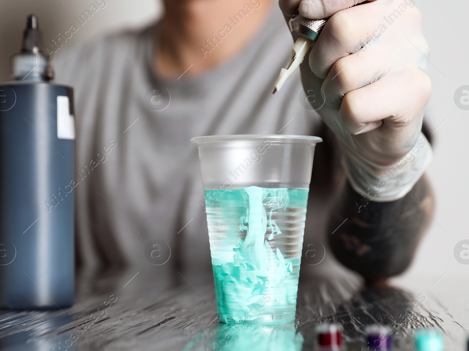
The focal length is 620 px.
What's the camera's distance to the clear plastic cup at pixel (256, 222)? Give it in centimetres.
About 35.0 cm.
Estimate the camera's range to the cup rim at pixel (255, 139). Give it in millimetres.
About 345 mm.
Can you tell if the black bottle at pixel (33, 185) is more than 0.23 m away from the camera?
Yes.
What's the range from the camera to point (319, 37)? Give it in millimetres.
About 366 mm.
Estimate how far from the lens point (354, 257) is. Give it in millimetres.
About 587 mm.
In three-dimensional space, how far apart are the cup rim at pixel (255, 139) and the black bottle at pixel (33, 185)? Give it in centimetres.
About 15.3 cm.
